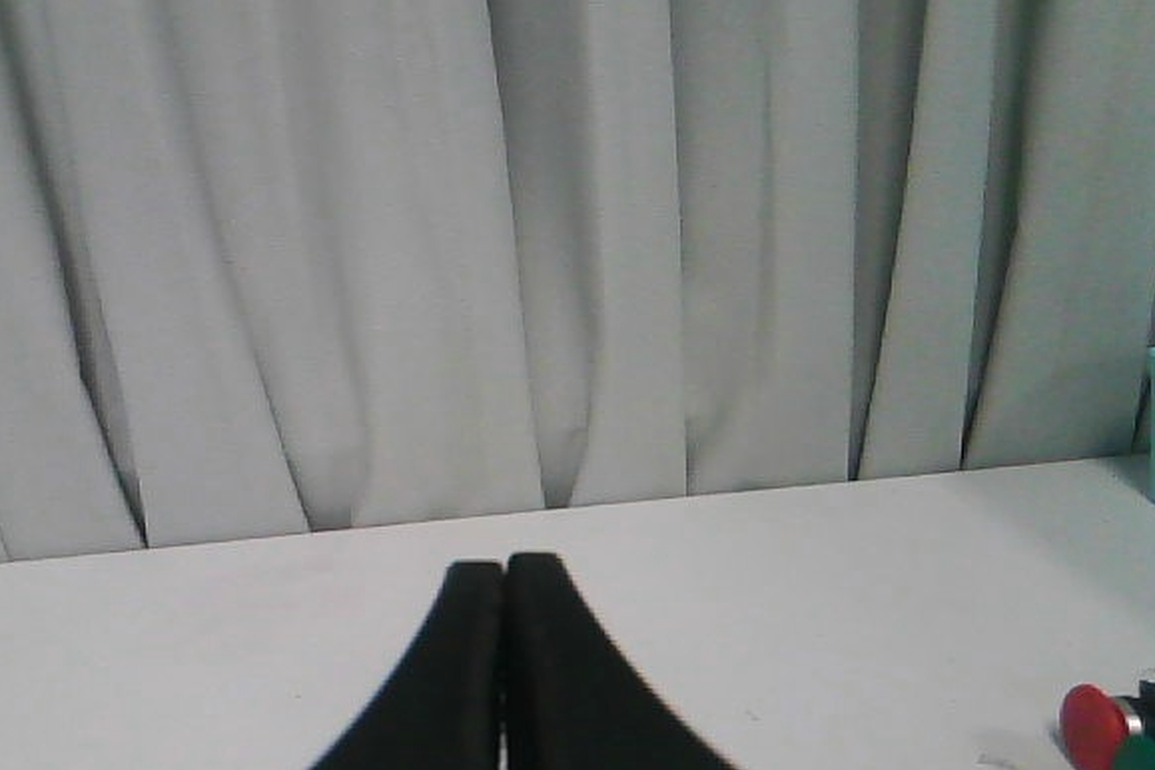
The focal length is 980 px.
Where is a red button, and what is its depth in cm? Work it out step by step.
Position in the image: (1094, 727)
Edge pixels: (1075, 766), (1104, 694)
Size in the image = sqrt((1104 - 1075)**2 + (766 - 694)**2) = 78 px
Actual size ~ 3.3 cm
Distance from the camera = focal length * actual size / size in the image = 980 * 3.3 / 78 = 41.5 cm
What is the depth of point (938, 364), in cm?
65.7
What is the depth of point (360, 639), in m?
0.543
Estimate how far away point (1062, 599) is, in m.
0.545
